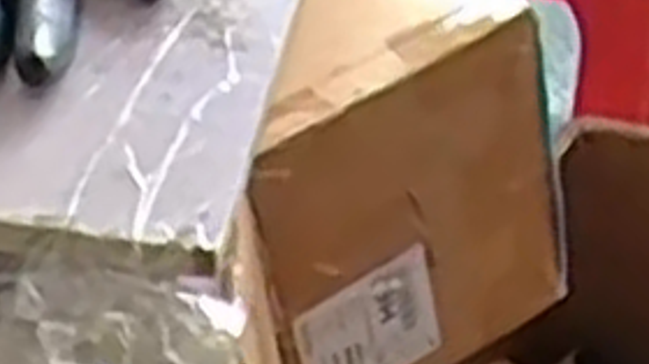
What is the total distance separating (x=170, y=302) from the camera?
0.54 metres

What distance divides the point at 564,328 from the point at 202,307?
80.7cm

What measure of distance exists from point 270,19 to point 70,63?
3.30 inches

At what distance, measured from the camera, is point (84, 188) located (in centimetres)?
56.7

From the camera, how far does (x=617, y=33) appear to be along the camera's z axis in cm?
126.9

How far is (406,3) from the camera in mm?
884

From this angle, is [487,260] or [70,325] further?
[487,260]

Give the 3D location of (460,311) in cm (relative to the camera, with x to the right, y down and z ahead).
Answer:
(7.9, 7.6, 92.7)

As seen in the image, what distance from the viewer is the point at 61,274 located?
54.2cm

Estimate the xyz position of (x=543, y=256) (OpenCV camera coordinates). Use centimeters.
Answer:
(13.0, 4.4, 94.4)

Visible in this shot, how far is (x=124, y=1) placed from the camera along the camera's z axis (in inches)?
25.69

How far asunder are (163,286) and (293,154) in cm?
26.6

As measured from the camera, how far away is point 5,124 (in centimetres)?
59.6

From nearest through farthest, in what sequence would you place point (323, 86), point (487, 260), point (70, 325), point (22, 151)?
point (70, 325)
point (22, 151)
point (323, 86)
point (487, 260)

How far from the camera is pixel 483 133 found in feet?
2.90

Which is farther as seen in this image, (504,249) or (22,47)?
(504,249)

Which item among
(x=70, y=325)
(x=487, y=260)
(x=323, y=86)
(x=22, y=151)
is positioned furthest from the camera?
(x=487, y=260)

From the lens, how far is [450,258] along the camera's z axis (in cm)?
90.4

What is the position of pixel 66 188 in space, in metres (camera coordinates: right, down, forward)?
(-0.095, 0.003, 0.569)

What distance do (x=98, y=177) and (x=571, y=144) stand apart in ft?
2.22

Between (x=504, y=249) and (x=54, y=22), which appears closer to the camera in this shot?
(x=54, y=22)

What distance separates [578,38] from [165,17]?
2.284ft

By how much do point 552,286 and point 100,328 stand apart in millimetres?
473
